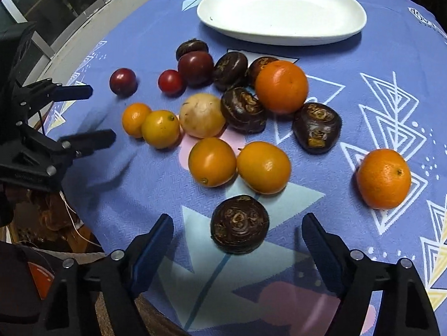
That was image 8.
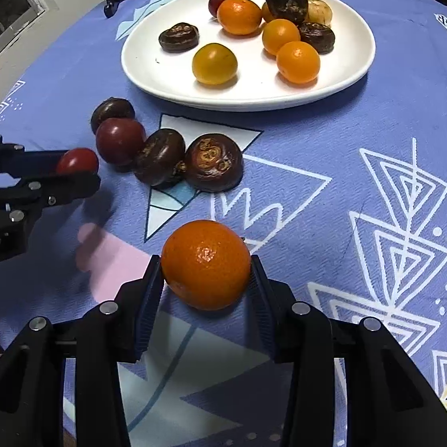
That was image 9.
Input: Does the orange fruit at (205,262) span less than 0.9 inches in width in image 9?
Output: no
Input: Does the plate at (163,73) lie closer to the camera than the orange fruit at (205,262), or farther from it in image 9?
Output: farther
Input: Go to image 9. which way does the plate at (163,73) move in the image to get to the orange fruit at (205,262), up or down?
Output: down
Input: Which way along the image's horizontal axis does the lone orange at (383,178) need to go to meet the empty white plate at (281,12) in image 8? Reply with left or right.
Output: left
